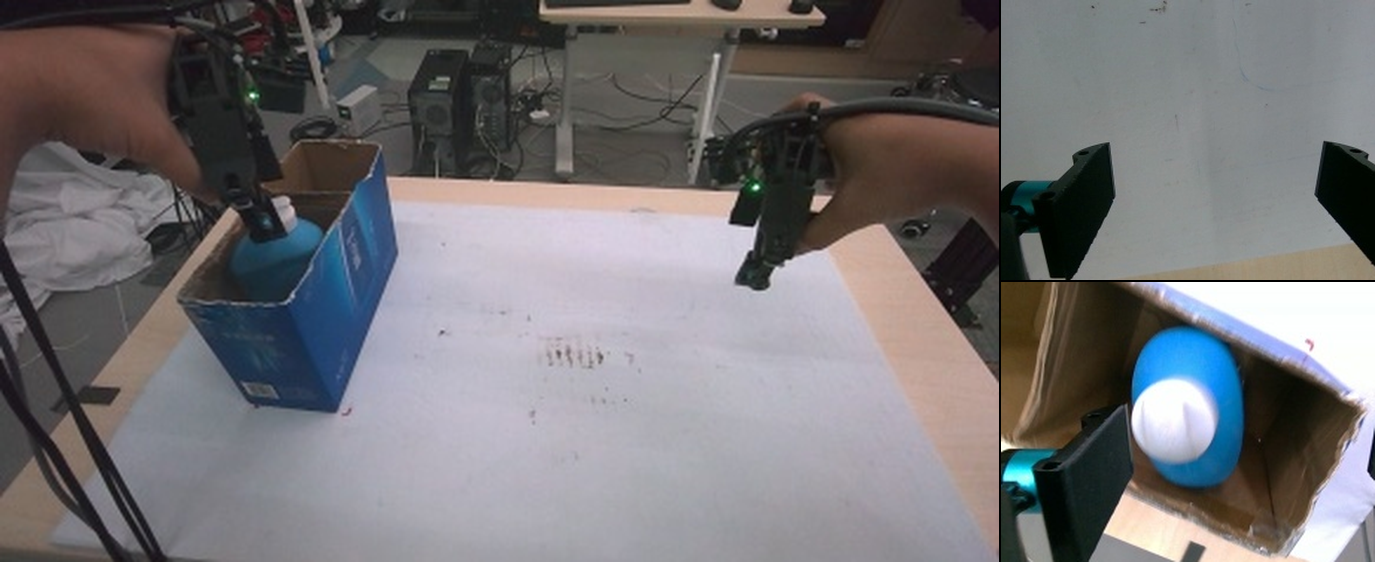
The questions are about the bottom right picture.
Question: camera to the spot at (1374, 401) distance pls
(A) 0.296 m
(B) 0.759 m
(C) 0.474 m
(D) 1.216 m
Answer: (A)

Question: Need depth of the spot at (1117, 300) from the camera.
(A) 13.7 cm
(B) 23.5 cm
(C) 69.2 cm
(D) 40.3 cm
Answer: (B)

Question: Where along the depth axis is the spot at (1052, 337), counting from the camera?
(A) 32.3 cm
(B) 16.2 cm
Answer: (B)

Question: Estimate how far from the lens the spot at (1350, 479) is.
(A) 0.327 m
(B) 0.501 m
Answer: (A)

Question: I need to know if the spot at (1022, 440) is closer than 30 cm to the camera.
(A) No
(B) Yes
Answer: (B)

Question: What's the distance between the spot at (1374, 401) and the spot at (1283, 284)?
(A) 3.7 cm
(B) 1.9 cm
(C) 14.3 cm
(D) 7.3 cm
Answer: (C)

